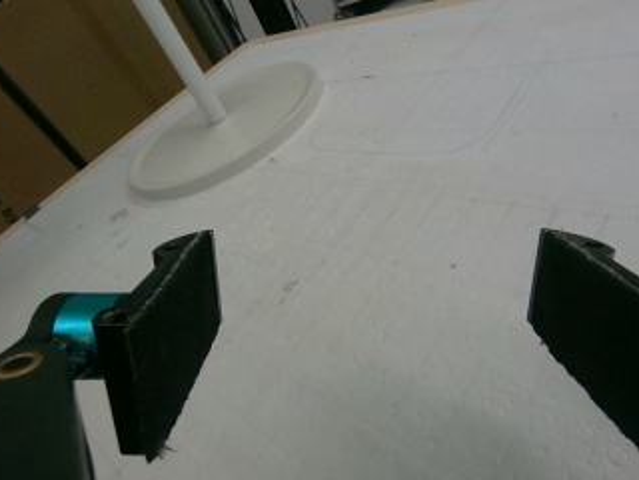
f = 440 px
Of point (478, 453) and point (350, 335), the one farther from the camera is point (350, 335).
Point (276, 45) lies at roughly 592 mm from the camera.
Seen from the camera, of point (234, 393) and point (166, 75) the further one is point (166, 75).
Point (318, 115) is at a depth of 365 mm.
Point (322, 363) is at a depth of 183 mm.
